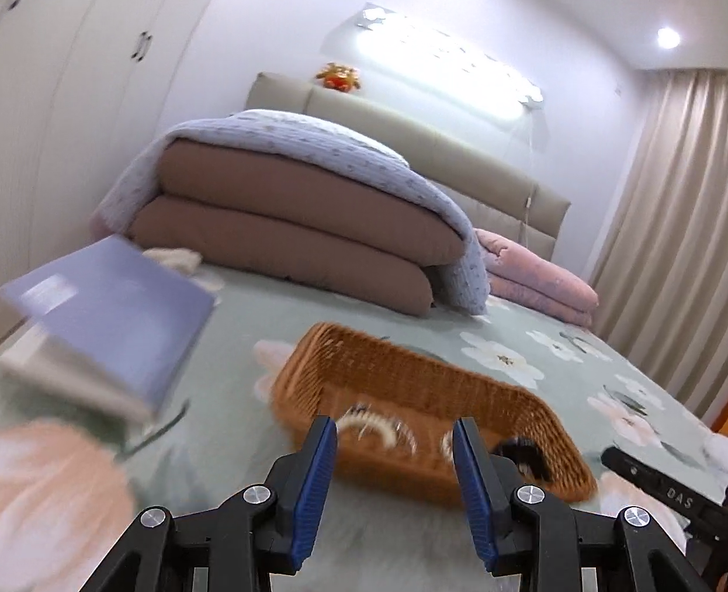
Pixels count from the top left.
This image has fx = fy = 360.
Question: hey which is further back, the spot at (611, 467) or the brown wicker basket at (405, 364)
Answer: That would be the brown wicker basket at (405, 364).

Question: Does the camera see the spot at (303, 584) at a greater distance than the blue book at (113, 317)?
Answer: no

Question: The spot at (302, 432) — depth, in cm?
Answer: Its depth is about 22.5 centimeters.

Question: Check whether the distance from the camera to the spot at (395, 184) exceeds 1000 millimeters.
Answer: no

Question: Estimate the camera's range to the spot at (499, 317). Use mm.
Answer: It's 1015 millimeters away.

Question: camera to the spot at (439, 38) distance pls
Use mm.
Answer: I'd say 1561 millimeters.

